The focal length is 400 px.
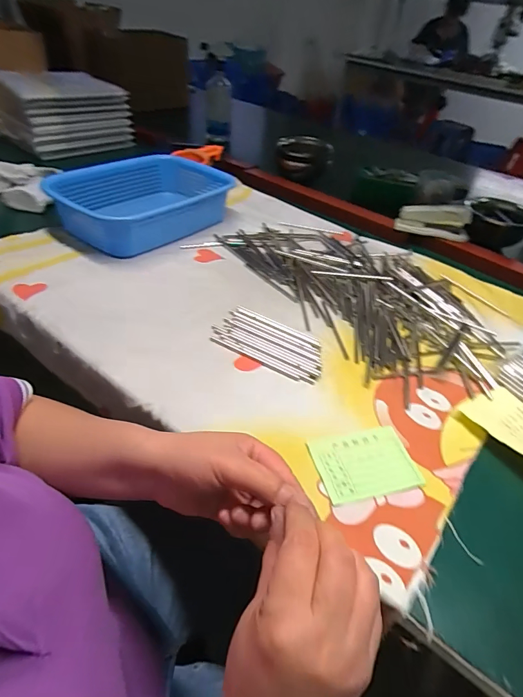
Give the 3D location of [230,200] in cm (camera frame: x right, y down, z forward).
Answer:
(-6.4, -31.3, 83.2)

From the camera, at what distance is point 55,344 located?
45.9 centimetres

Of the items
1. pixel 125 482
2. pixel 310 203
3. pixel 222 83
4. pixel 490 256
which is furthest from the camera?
pixel 222 83

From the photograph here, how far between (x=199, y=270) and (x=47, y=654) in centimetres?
47.9

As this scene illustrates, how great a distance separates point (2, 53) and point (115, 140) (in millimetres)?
384

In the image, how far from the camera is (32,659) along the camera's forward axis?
212 mm

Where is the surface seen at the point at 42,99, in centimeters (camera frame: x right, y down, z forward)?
(-45.7, -51.9, 82.4)

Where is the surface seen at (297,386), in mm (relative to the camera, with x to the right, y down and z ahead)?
(41, 43, 441)

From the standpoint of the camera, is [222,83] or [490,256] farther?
[222,83]

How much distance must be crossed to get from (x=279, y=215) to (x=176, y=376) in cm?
47.5

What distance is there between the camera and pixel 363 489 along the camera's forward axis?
35.0cm

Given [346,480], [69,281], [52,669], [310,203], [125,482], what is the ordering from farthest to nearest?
[310,203]
[69,281]
[346,480]
[125,482]
[52,669]

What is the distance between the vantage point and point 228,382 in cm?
43.7

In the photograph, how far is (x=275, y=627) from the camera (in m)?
0.19

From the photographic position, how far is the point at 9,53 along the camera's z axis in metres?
1.01

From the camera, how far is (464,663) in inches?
10.55

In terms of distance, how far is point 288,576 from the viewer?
0.20 meters

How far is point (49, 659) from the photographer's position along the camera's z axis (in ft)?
0.72

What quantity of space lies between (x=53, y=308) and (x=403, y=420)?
16.98 inches

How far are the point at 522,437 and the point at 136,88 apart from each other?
4.728 feet

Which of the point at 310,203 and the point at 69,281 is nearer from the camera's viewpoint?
the point at 69,281

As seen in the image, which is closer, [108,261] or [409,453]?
[409,453]

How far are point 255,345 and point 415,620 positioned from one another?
0.30 metres
